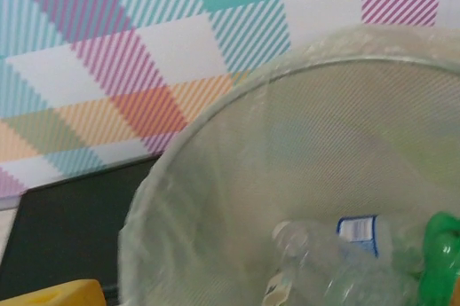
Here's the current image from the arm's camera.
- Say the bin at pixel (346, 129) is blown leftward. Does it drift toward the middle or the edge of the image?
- the middle
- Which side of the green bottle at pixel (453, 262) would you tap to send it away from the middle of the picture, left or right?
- left
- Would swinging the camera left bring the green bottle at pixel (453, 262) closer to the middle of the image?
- no
